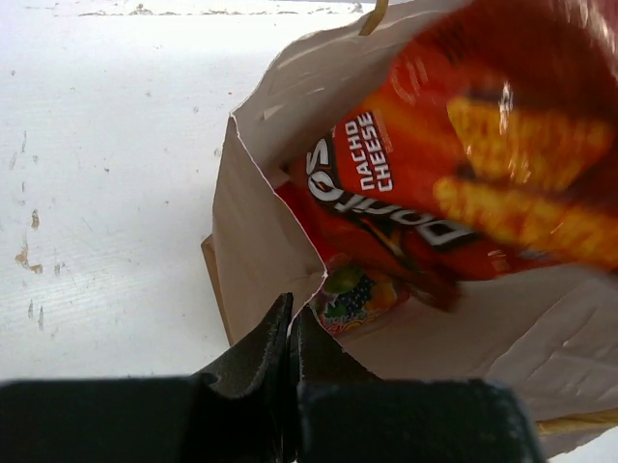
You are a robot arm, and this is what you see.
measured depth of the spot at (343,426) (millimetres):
31
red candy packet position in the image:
(352,294)
